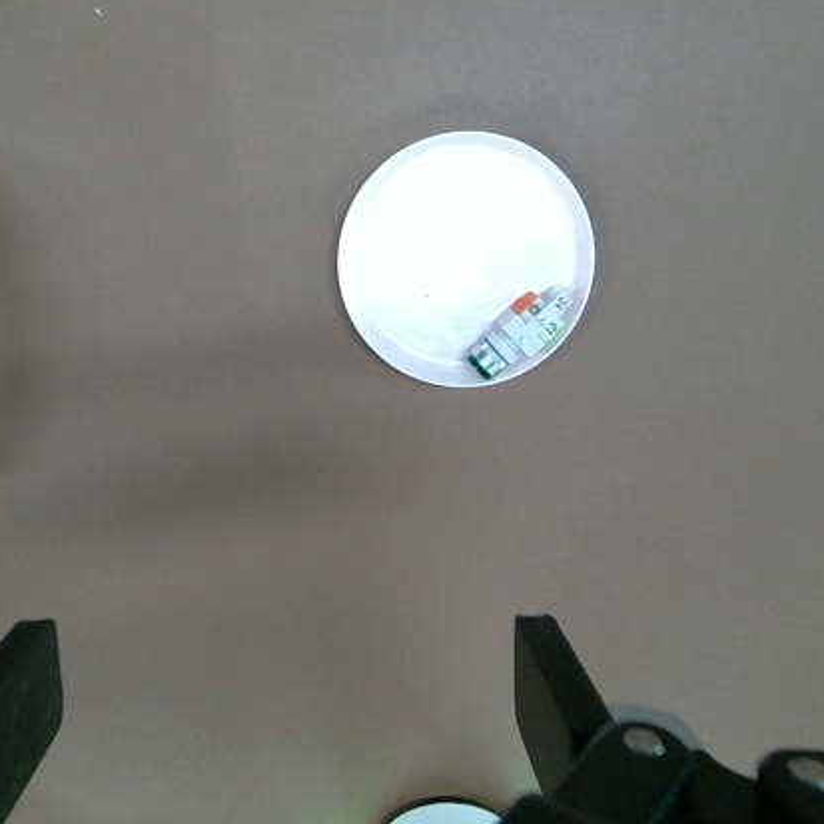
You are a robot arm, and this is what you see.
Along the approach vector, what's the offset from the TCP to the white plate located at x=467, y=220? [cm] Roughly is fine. 42 cm
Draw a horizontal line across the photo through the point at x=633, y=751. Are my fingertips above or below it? above
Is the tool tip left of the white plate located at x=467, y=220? yes
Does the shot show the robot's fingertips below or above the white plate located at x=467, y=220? below
